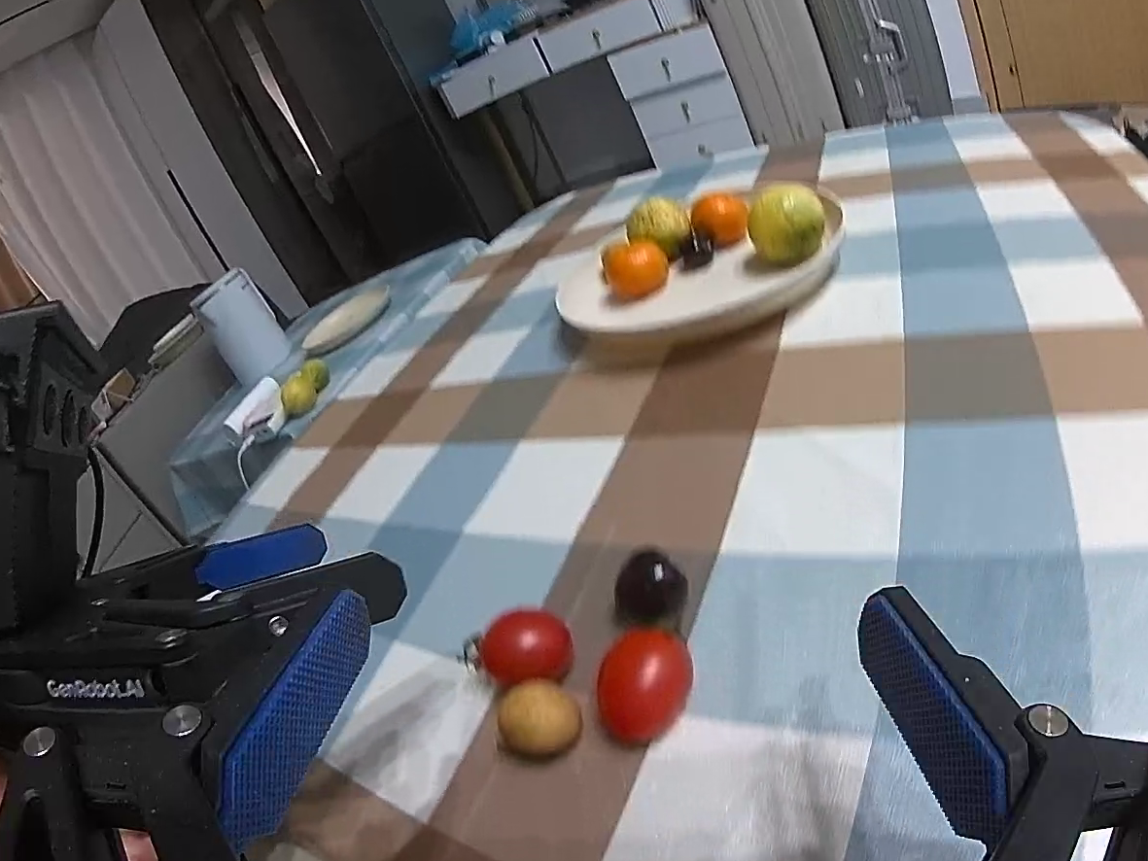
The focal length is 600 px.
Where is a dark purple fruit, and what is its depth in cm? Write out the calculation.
Pixel: (647, 591)
Edges: (615, 586), (687, 586)
Size in pixels = 687 - 615 = 72 px
True size ~ 2.4 cm
Depth = focal length * true size / size in pixels = 600 * 2.4 / 72 = 20.0 cm
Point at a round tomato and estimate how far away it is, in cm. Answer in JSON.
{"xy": [647, 671], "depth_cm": 16.1}
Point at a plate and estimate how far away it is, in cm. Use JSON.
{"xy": [367, 306], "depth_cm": 101.9}
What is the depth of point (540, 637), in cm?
18.5
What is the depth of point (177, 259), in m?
2.774
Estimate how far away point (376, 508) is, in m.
0.334
